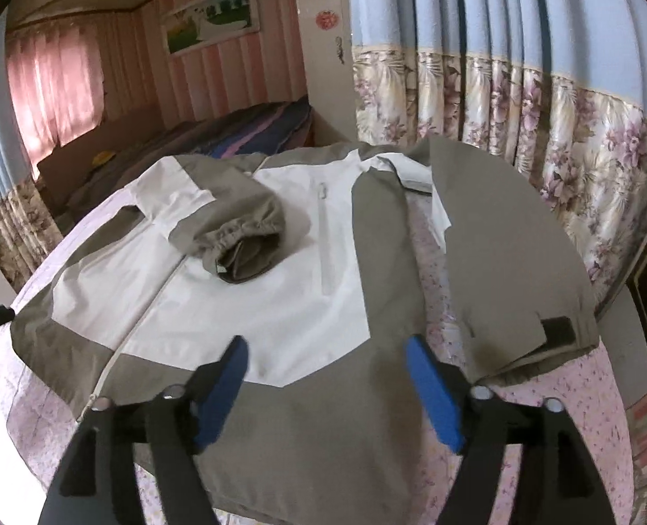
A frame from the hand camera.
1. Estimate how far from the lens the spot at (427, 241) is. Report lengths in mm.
299mm
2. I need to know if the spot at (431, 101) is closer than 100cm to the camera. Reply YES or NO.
YES
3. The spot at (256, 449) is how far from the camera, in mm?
136mm
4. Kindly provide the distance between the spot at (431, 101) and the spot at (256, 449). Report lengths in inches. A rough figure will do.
24in
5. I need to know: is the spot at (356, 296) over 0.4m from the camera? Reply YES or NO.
NO
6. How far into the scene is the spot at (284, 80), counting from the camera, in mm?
2625mm
